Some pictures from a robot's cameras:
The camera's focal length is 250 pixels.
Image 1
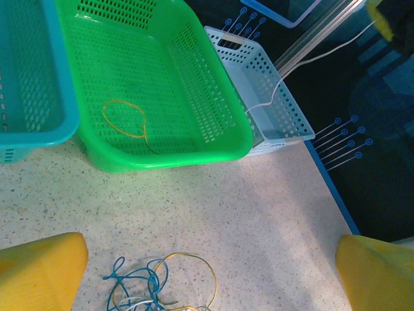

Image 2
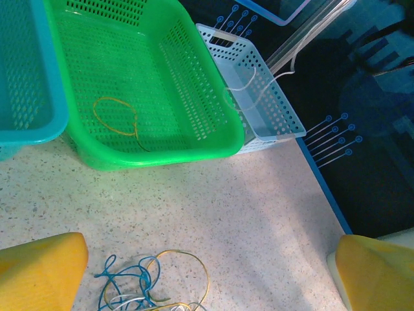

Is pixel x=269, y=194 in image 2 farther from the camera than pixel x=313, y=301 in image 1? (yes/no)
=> yes
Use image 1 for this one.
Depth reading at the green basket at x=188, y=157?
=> about 30.2 cm
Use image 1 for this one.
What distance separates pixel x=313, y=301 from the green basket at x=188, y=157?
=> about 36.0 cm
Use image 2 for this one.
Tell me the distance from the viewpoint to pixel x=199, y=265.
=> about 35.6 cm
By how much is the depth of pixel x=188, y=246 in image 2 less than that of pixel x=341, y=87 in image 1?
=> 34.1 cm
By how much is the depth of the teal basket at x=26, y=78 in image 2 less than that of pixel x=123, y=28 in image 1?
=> 22.3 cm
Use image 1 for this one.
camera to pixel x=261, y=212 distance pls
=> about 47.4 cm
